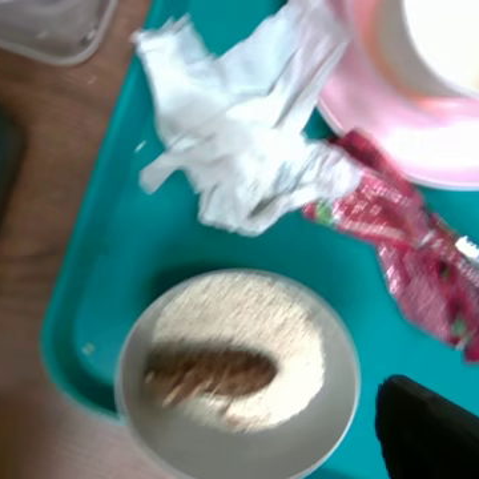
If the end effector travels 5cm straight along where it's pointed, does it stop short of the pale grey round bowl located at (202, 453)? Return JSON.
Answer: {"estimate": true}
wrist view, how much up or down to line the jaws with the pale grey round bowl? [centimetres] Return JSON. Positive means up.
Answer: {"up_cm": -14}
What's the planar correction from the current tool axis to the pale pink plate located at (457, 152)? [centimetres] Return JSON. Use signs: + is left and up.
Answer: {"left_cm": -14, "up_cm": 1}
